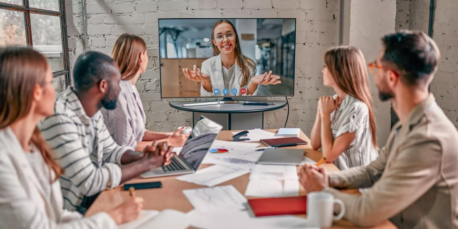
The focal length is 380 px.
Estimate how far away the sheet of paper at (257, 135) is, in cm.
217.6
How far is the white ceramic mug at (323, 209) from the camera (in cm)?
103.2
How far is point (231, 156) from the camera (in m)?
1.77
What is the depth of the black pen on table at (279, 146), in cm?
192.8
